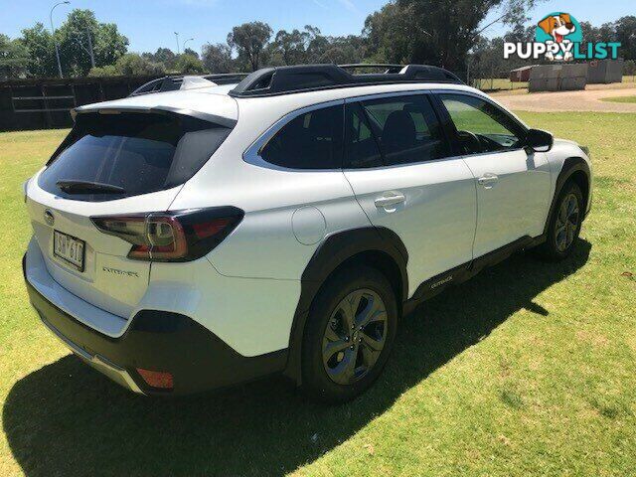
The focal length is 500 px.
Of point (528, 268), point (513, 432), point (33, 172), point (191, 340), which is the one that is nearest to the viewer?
point (191, 340)

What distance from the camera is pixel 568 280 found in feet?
14.4

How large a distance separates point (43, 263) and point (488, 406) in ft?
8.70

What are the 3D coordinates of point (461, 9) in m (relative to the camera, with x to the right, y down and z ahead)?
(13.71, -21.88, 47.50)

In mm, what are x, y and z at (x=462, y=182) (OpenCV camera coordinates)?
(943, -366, 3244)

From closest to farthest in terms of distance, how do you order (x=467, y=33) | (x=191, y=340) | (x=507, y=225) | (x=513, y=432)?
(x=191, y=340)
(x=513, y=432)
(x=507, y=225)
(x=467, y=33)

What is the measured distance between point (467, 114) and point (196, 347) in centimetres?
283

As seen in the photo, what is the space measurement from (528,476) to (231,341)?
153 cm

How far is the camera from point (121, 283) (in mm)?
2182

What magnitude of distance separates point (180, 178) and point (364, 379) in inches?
62.2

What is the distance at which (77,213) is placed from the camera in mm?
2271

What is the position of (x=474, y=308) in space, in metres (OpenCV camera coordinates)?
(1.25, 0.56, 3.98)

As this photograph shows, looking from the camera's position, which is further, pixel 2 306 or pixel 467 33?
pixel 467 33

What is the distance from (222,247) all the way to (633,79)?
67.8 metres

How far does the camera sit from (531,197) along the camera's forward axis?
12.9 ft

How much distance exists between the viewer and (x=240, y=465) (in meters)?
2.46

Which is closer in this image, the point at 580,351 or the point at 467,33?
the point at 580,351

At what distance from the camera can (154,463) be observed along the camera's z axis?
98.0 inches

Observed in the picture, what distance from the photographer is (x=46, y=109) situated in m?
28.6

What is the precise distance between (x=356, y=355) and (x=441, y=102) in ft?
5.97

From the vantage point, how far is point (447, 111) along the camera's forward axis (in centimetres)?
346

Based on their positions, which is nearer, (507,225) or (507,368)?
(507,368)

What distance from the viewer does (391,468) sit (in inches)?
95.0
